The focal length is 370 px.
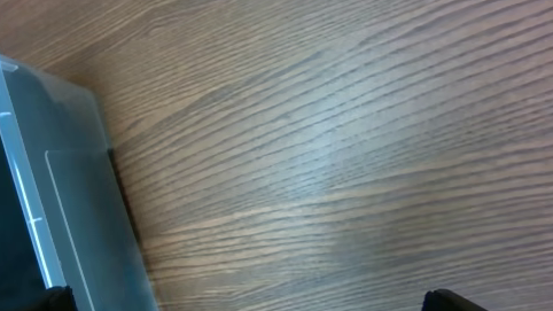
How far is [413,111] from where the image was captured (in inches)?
12.84

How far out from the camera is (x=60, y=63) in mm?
406

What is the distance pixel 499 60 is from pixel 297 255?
0.234 metres

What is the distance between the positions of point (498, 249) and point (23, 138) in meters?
0.382

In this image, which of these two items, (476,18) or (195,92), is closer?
(476,18)

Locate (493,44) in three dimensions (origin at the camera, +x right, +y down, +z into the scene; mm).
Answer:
(173, -88, 313)

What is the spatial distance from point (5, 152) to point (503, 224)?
406 millimetres

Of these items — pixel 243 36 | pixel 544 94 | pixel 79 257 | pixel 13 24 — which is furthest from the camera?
pixel 13 24

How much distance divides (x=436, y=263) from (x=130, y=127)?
32.1cm

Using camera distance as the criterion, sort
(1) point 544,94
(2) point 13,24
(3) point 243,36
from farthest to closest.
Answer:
1. (2) point 13,24
2. (3) point 243,36
3. (1) point 544,94

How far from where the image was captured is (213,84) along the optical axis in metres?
0.365

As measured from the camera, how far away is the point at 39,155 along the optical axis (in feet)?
0.903

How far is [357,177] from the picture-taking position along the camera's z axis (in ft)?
1.101

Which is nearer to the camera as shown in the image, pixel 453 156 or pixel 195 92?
pixel 453 156

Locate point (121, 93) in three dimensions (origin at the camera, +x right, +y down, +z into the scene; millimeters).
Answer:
(-166, -66, 389)

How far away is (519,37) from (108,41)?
38.1cm

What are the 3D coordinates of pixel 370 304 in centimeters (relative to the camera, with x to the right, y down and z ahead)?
(8.3, 13.3, 33.3)

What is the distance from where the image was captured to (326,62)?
0.342m

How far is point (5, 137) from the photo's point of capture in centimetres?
25.7

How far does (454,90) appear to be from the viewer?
0.319 metres

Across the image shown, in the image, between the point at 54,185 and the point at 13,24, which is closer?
the point at 54,185

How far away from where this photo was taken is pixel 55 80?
33.7 cm

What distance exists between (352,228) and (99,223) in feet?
0.756
